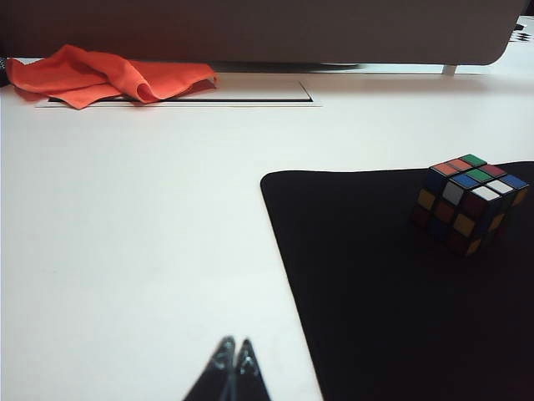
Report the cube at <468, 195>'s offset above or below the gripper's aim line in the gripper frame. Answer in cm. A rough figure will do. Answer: down: 6
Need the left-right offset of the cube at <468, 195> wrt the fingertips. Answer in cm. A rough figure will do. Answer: right: 16
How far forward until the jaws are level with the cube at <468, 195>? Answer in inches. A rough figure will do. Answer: 8
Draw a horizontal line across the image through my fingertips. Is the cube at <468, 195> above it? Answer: yes
